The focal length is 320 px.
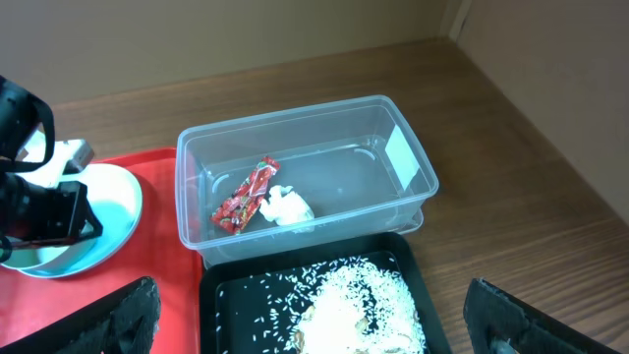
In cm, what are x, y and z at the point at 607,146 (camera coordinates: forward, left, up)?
(48.5, -45.4, 4.6)

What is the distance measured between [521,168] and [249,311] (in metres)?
0.489

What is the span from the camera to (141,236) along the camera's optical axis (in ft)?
1.501

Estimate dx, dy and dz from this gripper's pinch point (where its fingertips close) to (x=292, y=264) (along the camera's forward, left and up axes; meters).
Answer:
(0.334, 0.026, -0.084)

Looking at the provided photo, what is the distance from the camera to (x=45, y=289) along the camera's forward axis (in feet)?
1.358

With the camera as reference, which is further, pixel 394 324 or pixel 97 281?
pixel 97 281

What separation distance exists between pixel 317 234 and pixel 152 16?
0.470 m

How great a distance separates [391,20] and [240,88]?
1.164 feet

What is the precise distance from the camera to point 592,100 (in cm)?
49.3

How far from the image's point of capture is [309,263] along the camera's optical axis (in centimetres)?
43.4

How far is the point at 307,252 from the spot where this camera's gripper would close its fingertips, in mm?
335

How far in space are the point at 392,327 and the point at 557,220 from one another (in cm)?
31.1

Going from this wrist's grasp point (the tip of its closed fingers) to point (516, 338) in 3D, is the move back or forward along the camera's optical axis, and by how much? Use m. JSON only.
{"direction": "back", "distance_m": 0.023}

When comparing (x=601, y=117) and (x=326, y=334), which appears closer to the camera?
(x=326, y=334)

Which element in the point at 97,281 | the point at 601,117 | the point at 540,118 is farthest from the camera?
the point at 540,118

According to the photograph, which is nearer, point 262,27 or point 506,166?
point 506,166

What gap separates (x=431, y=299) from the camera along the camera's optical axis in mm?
378

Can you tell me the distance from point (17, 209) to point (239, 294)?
0.246 m

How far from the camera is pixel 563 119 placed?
0.540 m

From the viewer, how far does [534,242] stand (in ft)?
1.500

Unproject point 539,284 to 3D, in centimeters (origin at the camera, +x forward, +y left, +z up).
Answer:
(42.1, -30.3, -14.5)

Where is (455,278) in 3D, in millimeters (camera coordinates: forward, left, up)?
(426, -193, -138)

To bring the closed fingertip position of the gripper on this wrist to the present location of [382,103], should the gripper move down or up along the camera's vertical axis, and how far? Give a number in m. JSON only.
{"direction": "up", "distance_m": 0.143}

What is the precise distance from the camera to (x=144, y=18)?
545 millimetres

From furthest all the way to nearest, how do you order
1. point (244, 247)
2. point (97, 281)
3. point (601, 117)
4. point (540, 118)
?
point (540, 118)
point (601, 117)
point (97, 281)
point (244, 247)

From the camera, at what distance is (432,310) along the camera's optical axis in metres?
0.373

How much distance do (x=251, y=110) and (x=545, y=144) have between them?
542 mm
